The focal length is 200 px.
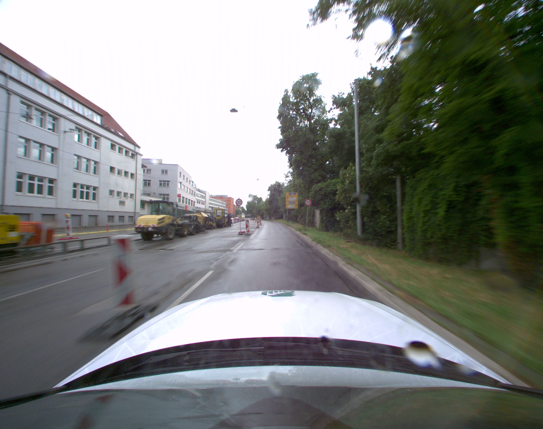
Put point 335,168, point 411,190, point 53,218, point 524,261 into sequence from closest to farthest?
1. point 524,261
2. point 411,190
3. point 335,168
4. point 53,218

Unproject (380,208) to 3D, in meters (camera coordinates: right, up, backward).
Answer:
(6.71, 0.30, -12.95)

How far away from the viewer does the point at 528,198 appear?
5.00 meters

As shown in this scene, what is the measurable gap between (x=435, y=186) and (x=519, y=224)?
12.6 ft

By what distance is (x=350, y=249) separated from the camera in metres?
8.71

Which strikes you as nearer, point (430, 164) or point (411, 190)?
point (430, 164)

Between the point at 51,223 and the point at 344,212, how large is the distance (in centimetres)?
1602

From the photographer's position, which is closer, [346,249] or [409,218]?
[346,249]

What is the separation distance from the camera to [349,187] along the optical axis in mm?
13903

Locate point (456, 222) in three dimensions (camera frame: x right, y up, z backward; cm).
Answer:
(711, -34, -798)

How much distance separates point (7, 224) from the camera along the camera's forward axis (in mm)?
6983

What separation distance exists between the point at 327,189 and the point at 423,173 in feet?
25.1

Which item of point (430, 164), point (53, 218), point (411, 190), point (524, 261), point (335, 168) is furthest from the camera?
point (53, 218)

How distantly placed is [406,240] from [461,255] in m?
2.31

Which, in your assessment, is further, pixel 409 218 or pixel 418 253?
pixel 409 218

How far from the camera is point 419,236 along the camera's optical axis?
944 cm

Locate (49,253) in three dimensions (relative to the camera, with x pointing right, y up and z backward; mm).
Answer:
(-9029, -1580, -8109)

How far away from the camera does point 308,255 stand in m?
7.71

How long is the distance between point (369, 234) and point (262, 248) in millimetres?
7616

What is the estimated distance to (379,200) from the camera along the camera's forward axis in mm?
13232

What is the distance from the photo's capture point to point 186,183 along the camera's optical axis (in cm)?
7088

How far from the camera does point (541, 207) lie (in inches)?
193

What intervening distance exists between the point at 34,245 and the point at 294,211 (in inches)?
1603
